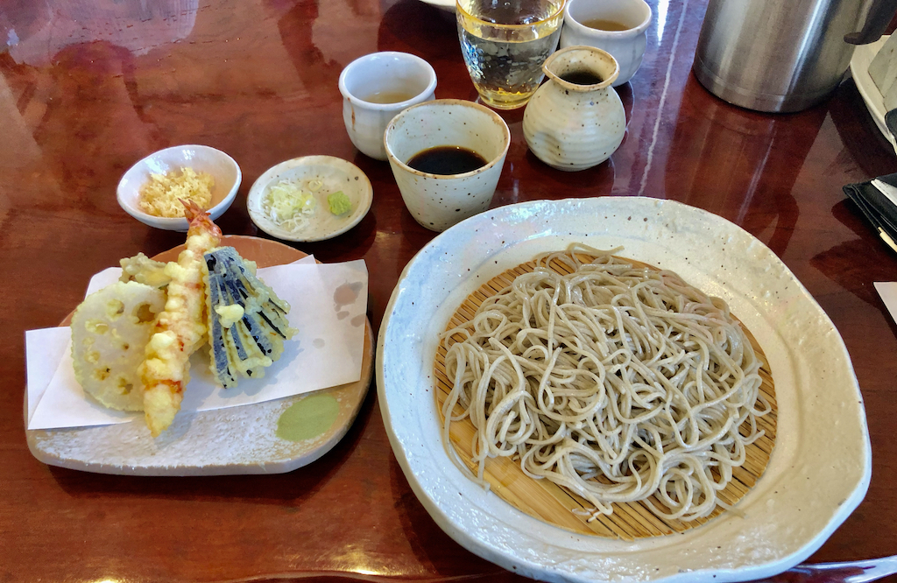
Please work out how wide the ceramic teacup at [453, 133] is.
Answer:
8.0cm.
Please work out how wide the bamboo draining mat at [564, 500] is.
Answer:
16.0cm.
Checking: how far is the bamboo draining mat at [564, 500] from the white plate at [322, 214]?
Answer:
25.6cm.
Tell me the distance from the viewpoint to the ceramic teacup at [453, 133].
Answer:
44.4cm.
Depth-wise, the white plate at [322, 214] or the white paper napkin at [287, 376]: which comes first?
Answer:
The white paper napkin.
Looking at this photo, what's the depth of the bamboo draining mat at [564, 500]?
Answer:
31.2cm.
